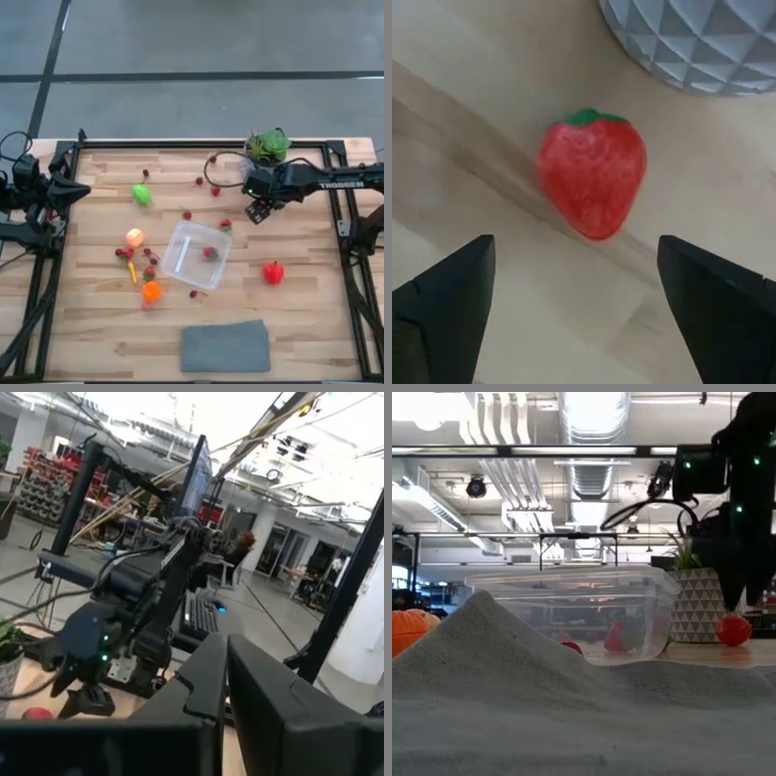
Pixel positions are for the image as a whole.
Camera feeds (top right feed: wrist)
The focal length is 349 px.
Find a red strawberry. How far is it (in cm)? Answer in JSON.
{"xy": [592, 186], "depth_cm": 13.0}
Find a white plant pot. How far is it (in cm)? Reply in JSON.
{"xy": [747, 37], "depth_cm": 9.9}
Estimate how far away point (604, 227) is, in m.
0.138
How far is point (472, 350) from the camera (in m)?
0.082
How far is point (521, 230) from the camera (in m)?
0.162
